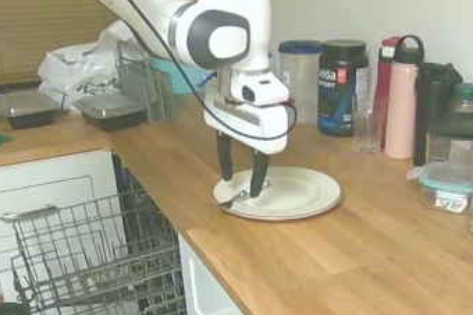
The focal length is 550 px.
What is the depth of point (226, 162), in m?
1.019
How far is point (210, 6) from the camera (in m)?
0.787
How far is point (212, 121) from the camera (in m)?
0.998
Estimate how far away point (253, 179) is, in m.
0.957
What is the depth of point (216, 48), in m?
0.794
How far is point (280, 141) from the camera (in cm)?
89.4
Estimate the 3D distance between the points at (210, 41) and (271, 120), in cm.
15.4
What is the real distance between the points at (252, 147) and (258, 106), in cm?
8.5
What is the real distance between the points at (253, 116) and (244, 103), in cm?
2.6
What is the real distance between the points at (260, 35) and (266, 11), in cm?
3.6
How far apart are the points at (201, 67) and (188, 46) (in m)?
0.037
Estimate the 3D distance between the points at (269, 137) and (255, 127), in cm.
3.9
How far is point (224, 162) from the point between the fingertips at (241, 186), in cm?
5.4
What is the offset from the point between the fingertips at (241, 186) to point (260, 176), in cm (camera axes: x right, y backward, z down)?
3.8, 5.2, -1.2
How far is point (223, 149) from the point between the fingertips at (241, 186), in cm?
7.4
